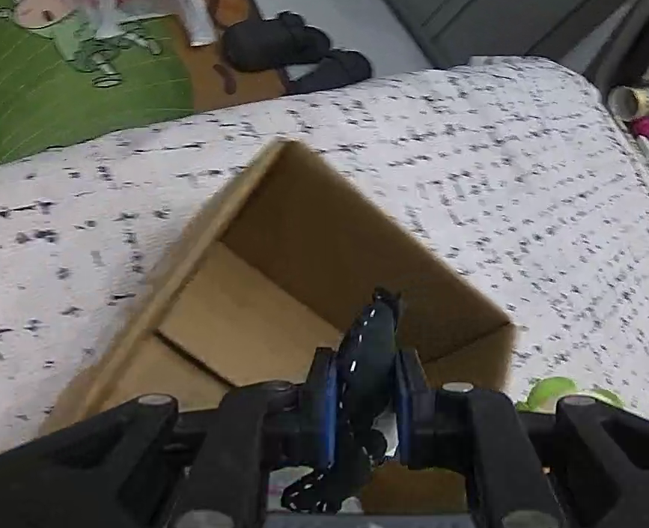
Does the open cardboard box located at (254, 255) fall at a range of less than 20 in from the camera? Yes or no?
yes
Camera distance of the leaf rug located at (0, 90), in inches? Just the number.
28.7
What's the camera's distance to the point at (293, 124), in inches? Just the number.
14.8
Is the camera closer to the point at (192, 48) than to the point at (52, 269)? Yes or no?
no
